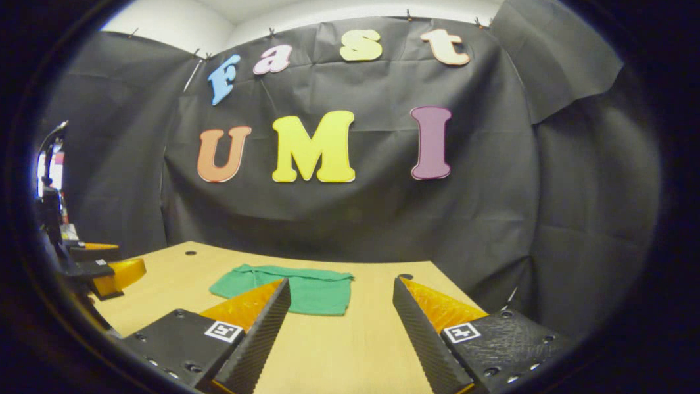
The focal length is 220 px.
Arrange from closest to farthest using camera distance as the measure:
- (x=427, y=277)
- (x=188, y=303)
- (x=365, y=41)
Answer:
(x=188, y=303), (x=427, y=277), (x=365, y=41)

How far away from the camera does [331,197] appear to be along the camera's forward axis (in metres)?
0.80

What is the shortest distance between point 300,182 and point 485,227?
2.428ft

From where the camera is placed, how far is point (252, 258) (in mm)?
769

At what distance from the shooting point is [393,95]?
0.76 m

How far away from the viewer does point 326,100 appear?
2.614 feet

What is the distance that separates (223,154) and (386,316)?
3.148 feet

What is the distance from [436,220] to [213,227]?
96.1 cm

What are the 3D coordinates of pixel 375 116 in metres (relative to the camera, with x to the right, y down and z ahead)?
(0.101, -0.350, 0.772)

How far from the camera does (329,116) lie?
0.80 metres

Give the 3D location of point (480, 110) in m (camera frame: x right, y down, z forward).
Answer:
(0.519, -0.389, 0.685)

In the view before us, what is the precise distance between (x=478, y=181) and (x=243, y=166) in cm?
95.0

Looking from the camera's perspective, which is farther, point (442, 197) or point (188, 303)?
point (442, 197)

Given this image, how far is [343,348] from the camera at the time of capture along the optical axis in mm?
306

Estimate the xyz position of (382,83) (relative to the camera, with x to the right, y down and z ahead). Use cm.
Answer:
(13.6, -52.4, 76.4)

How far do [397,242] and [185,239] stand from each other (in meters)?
1.03

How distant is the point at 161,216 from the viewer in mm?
822

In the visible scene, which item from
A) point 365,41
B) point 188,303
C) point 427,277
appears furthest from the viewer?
point 365,41

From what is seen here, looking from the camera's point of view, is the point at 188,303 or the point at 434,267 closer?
the point at 188,303

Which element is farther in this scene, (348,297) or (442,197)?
(442,197)

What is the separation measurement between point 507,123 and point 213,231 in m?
1.39

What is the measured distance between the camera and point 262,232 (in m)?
0.83

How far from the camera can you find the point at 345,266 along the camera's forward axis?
2.430 ft
